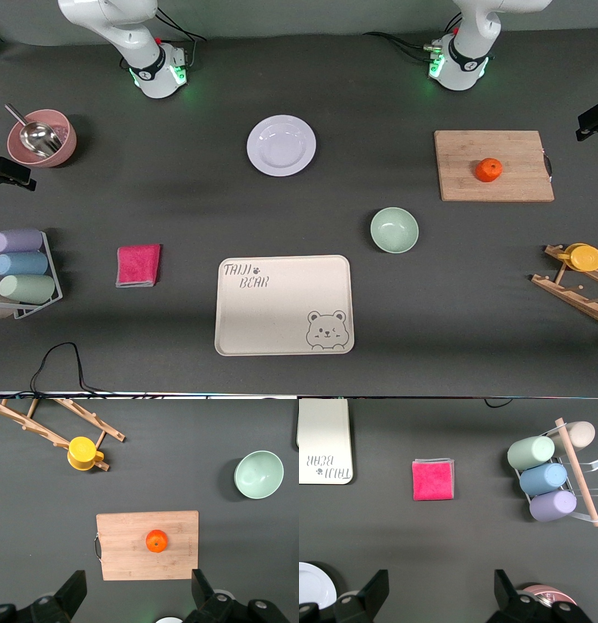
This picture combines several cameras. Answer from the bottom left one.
**Question:** Across, is the board at x=121, y=539 bigger than 70 cm? Write 1 for yes and 0 for no.
**Answer:** 0

**Question:** Please estimate how far the board at x=121, y=539 lies from the orange at x=156, y=541. Report lengths in cm. No need to be exact.
**Answer:** 13 cm

